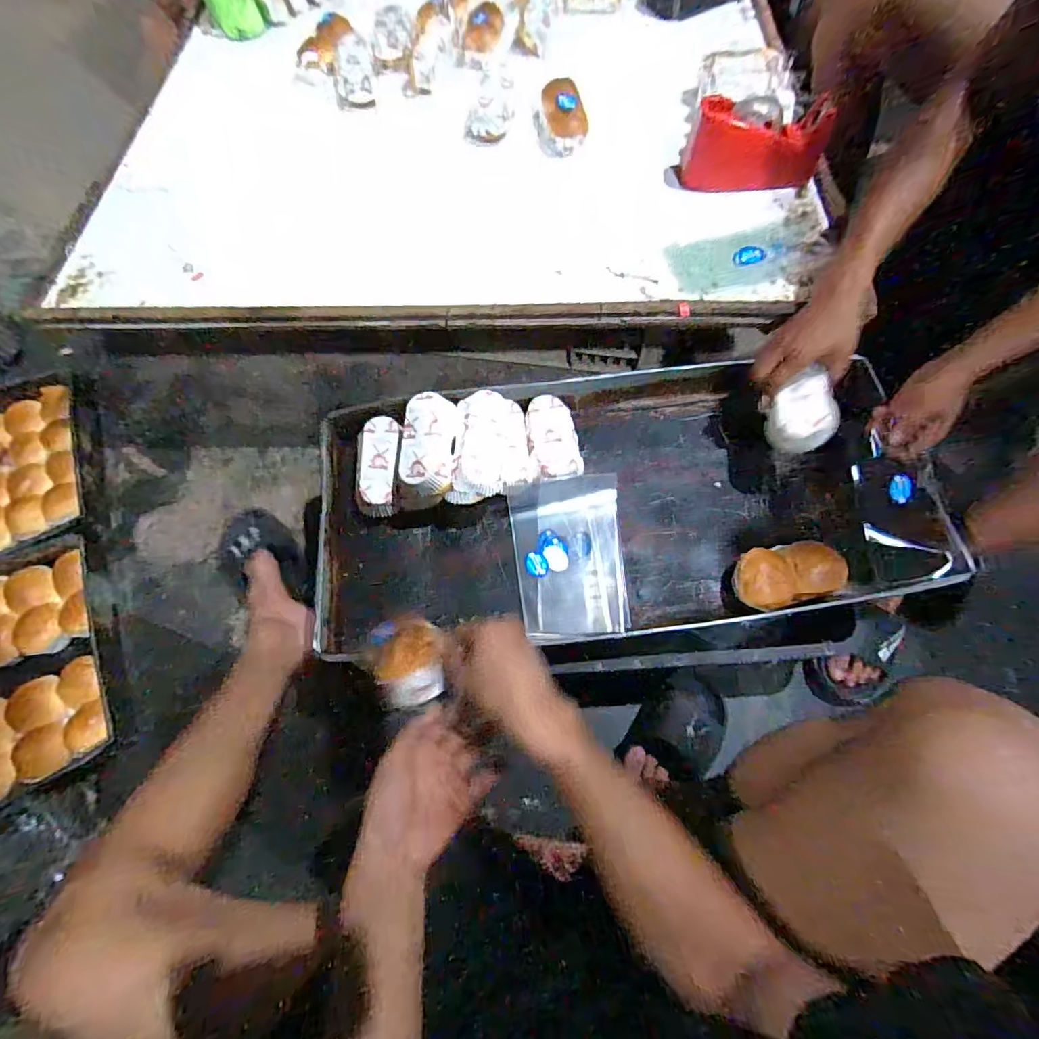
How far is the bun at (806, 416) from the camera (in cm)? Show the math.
Opposite edges: (809, 367), (808, 452)
Physical size ~ 11.7 cm
Size in the image = sqrt((809 - 808)**2 + (452 - 367)**2) = 85 px
Focal length ~ 490 px
Distance = focal length * physical size / size in the image = 490 * 11.7 / 85 = 67.4 cm
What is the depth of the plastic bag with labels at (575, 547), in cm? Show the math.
Opposite edges: (560, 479), (578, 639)
Physical size ~ 22.3 cm
Size in the image = sqrt((578 - 560)**2 + (639 - 479)**2) = 161 px
Distance = focal length * physical size / size in the image = 490 * 22.3 / 161 = 67.9 cm
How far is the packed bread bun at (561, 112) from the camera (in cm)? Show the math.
Opposite edges: (552, 79), (569, 155)
Physical size ~ 13.3 cm
Size in the image = sqrt((569 - 552)**2 + (155 - 79)**2) = 78 px
Distance = focal length * physical size / size in the image = 490 * 13.3 / 78 = 83.6 cm
